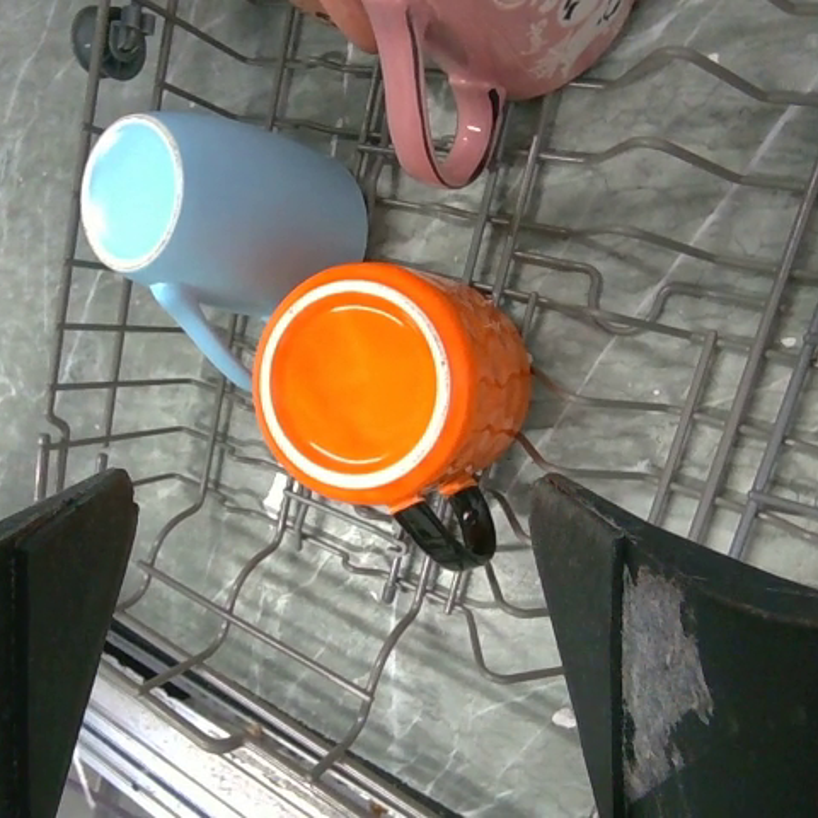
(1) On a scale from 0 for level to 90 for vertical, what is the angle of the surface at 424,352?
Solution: Around 7 deg
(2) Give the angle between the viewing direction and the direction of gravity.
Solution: Around 27 deg
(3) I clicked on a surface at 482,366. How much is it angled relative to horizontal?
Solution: Around 88 deg
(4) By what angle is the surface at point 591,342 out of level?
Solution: Around 1 deg
